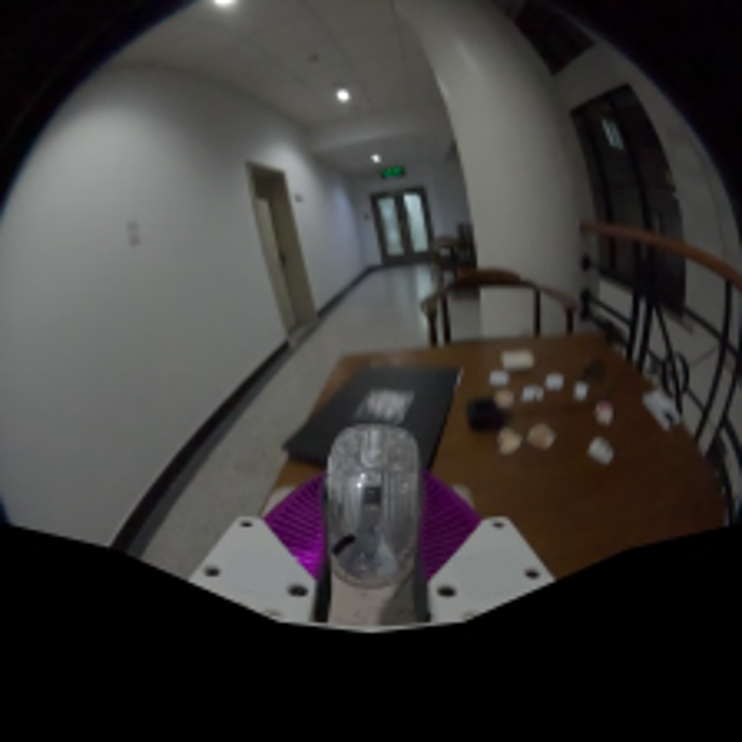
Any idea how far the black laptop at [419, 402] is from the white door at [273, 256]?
I'd say 333.6 centimeters.
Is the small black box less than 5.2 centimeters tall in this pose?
Yes
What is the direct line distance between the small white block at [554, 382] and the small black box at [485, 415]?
About 20.3 centimeters.
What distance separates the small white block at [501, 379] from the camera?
Roughly 52.6 centimeters from the viewpoint.
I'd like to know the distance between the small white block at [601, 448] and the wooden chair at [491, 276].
I'd say 109.9 centimeters.
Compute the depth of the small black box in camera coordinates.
It's about 40.4 centimeters away.
